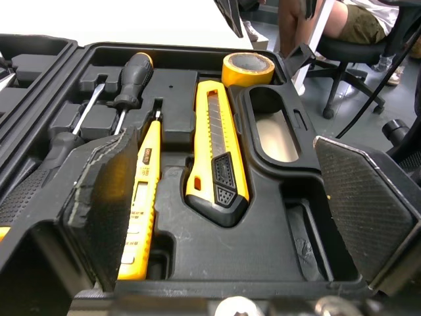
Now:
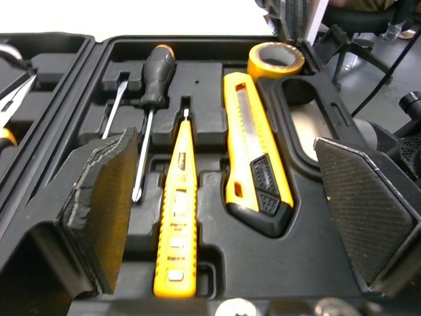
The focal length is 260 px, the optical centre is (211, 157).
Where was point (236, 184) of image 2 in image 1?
[196, 178]
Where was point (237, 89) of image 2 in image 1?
[209, 95]
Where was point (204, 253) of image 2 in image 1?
[159, 242]
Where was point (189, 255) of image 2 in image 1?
[142, 240]
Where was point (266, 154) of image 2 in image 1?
[228, 152]
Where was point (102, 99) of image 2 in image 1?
[77, 98]
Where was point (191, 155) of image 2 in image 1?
[157, 151]
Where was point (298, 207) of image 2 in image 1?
[253, 200]
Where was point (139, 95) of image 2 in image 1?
[113, 95]
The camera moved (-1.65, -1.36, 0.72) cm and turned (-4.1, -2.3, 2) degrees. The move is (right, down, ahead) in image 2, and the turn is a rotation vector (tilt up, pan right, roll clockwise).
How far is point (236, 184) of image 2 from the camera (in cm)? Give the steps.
Same point in image 1: (196, 178)
Lens distortion: small
With the camera's turn undone = (196, 178) rotated by (4.1, 2.3, -2) degrees = (207, 160)
Shift in x = 207 − 236 = -29 px
Pixels from centre = 207 − 211 = -4 px
Depth = (focal length × move right − pixels from centre × move ahead) / shift = (260 × (-1.65) − (-4) × 0.72) / (-29) = (-429 − (-2.88)) / (-29) = -426.12 / (-29) = 14.7 cm
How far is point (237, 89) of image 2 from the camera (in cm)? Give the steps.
Same point in image 1: (209, 95)
Lens distortion: small
With the camera's turn undone = (209, 95) rotated by (4.1, 2.3, -2) degrees = (217, 75)
Shift in x = 217 − 237 = -20 px
Pixels from centre = 217 − 211 = 6 px
Depth = (focal length × move right − pixels from centre × move ahead) / shift = (260 × (-1.65) − 6 × 0.72) / (-20) = (-429 − 4.32) / (-20) = -433.32 / (-20) = 21.7 cm
